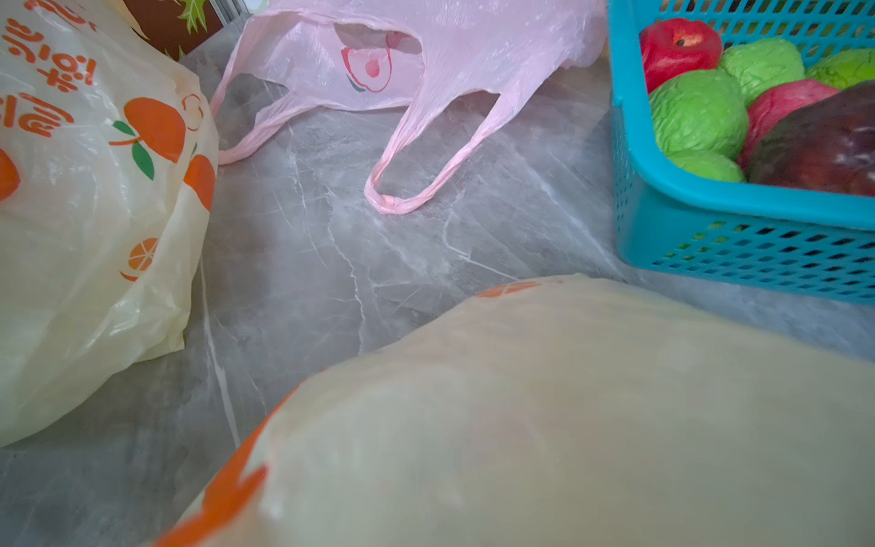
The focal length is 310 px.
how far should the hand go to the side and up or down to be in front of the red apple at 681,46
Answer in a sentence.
Aiming the tool tip at the red apple at 681,46 without moving forward requires 7.5 in to the right and 5.1 in up.
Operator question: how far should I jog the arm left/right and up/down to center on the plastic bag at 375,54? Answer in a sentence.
For the TCP to aim directly at the plastic bag at 375,54, the required in-plane correction is 2.5 in to the left and 5.2 in up.
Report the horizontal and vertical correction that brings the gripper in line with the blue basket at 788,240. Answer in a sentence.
To center the blue basket on the tool axis, the gripper moves 7.0 in to the right and 1.3 in up.
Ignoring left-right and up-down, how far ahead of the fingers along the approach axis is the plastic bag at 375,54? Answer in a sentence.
Along where the gripper points, the separation between its tips and the plastic bag at 375,54 is 11.8 in.
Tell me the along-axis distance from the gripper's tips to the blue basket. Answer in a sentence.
The remaining forward travel before the fingers are even with the blue basket is 3.3 in.
